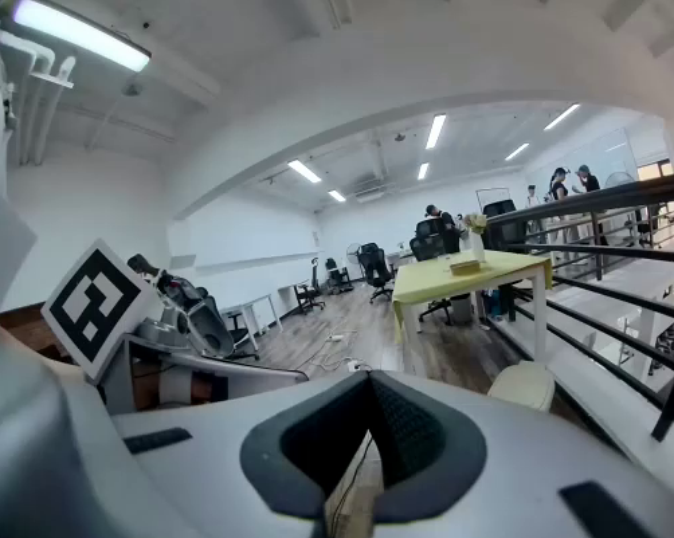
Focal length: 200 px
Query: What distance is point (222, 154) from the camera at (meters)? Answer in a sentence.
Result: Point (222, 154) has a depth from the camera of 2.0m.
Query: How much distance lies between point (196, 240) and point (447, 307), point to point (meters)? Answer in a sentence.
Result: A straight line from point (196, 240) to point (447, 307) would be 3.8m long.
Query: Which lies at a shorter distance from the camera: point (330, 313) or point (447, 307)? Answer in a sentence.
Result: Between point (330, 313) and point (447, 307), the one that comes first in depth is point (447, 307).
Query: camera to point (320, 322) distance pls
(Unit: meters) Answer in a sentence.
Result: Point (320, 322) has a depth from the camera of 3.6m.
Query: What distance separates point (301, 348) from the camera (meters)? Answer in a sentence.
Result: The distance between the lens and point (301, 348) is 2.7m.
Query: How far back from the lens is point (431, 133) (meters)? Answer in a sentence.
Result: Point (431, 133) appears at a camera distance of 3.1m.
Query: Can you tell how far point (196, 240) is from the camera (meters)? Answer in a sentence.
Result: In this image, the depth of point (196, 240) is roughly 3.0m.
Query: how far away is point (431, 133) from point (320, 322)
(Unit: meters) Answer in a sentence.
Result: A straight line from point (320, 322) to point (431, 133) would be 4.0m long.
